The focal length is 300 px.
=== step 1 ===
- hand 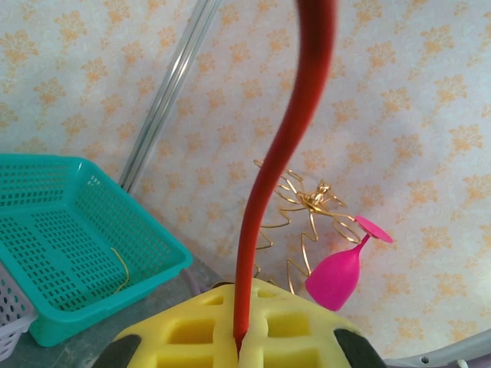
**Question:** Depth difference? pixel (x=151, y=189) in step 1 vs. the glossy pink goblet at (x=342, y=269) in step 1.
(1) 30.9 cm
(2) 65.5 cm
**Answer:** (1) 30.9 cm

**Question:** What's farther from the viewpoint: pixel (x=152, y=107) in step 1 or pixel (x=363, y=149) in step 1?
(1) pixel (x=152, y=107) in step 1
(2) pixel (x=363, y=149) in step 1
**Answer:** (1) pixel (x=152, y=107) in step 1

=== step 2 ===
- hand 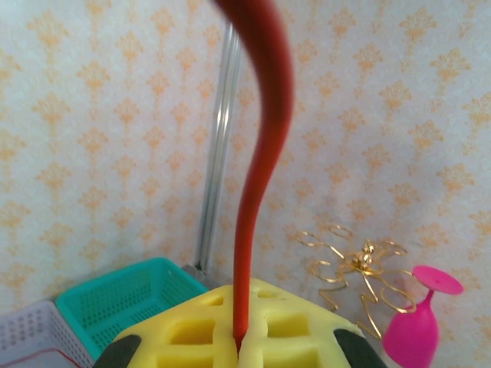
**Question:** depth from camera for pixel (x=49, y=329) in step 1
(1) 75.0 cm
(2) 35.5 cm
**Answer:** (2) 35.5 cm

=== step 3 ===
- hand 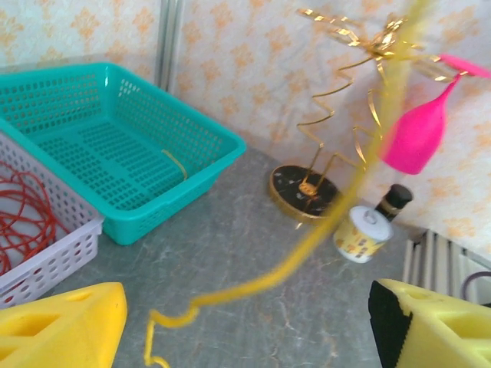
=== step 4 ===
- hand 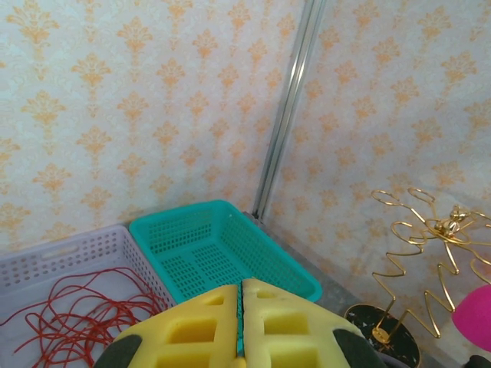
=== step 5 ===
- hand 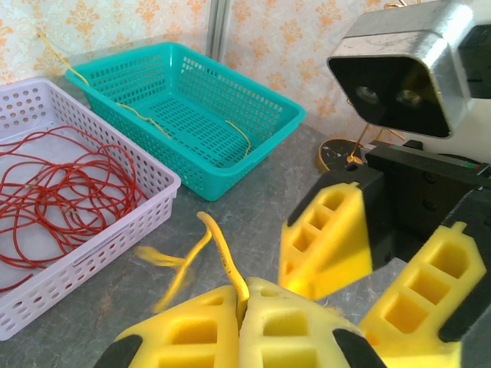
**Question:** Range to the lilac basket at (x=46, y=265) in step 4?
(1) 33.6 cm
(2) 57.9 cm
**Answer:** (2) 57.9 cm

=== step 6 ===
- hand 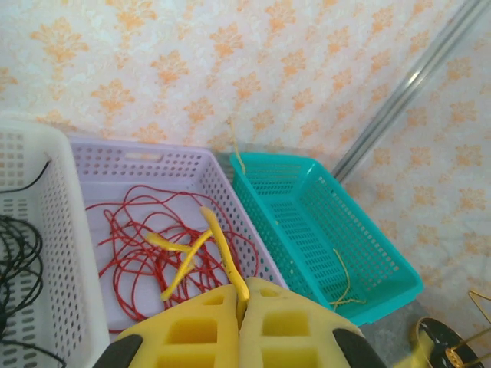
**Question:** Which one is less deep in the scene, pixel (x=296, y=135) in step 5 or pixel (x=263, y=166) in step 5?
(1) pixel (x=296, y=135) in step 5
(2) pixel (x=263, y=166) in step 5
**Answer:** (2) pixel (x=263, y=166) in step 5

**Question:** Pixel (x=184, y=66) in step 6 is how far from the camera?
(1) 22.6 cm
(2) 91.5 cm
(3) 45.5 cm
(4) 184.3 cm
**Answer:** (3) 45.5 cm

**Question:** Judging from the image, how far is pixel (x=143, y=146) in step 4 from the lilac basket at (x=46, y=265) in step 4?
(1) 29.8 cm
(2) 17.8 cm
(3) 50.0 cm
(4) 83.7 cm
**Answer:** (1) 29.8 cm

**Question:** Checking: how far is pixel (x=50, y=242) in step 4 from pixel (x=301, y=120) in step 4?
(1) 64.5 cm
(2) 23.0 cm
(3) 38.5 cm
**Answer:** (1) 64.5 cm

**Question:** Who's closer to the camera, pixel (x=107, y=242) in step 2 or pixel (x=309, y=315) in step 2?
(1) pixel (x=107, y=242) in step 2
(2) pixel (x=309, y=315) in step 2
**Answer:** (2) pixel (x=309, y=315) in step 2

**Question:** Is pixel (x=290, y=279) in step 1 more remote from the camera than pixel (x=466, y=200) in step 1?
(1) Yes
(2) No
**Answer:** (1) Yes

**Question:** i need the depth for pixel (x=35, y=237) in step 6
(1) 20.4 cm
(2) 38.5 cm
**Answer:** (2) 38.5 cm

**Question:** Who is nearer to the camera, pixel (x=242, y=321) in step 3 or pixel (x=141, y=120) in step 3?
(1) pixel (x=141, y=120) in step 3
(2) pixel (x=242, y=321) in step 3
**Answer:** (2) pixel (x=242, y=321) in step 3

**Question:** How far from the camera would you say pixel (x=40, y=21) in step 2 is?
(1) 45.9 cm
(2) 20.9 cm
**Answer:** (1) 45.9 cm

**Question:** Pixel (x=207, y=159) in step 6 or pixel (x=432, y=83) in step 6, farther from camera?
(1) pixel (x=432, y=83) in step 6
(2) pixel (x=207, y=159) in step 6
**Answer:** (1) pixel (x=432, y=83) in step 6

